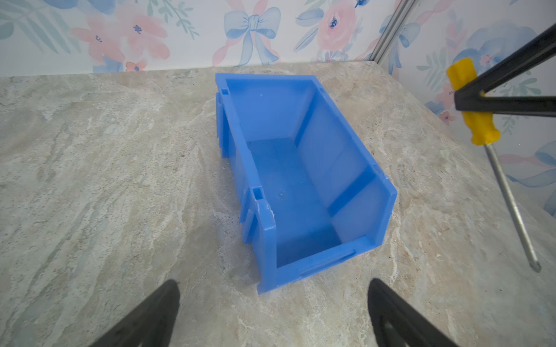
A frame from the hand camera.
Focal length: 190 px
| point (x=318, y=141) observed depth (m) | 0.302 |
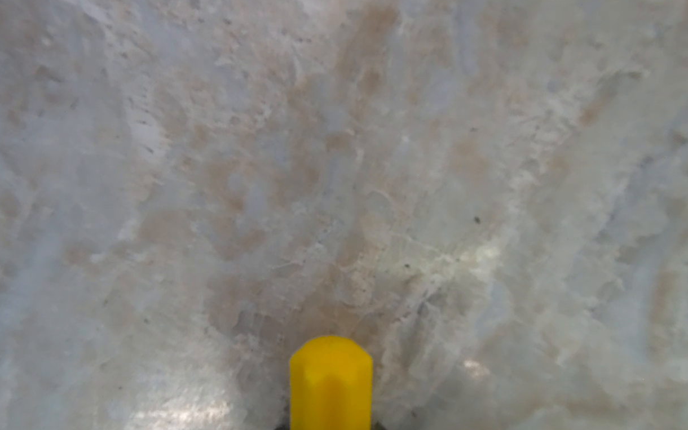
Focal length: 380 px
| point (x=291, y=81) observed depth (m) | 0.081 |
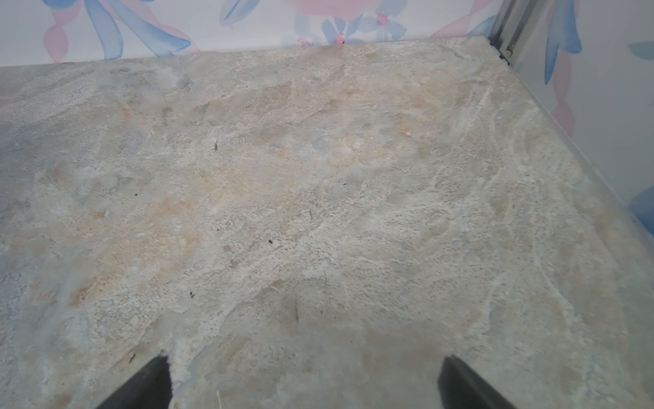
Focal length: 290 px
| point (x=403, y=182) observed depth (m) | 0.237 |
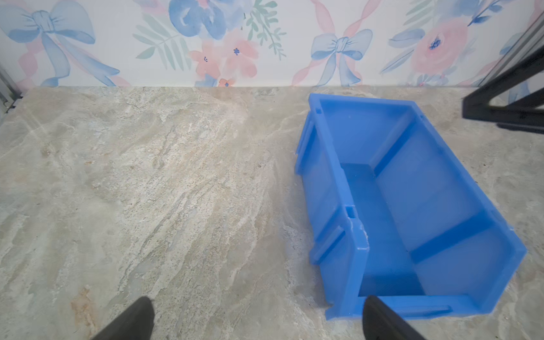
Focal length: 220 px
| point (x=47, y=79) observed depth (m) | 0.403 |
